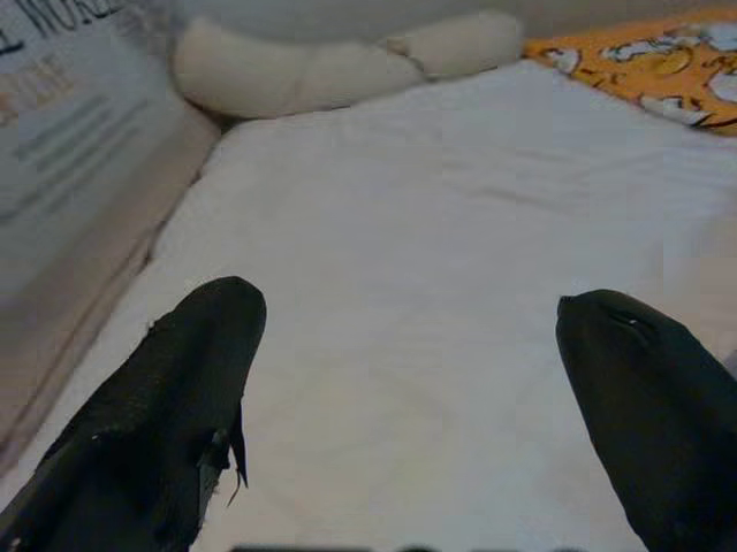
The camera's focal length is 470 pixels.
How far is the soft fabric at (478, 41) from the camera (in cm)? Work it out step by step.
Actual size ≈ 24.7 cm
Endpoints: (410, 59), (522, 31)
Apparent size = √((522 − 410)² + (59 − 31)²) = 115 px
Distance from the camera = focal length × actual size ÷ apparent size = 470 × 24.7 ÷ 115 = 100.9 cm
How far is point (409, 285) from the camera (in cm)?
43.9
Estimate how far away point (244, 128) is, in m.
0.91
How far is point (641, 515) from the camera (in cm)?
7.3
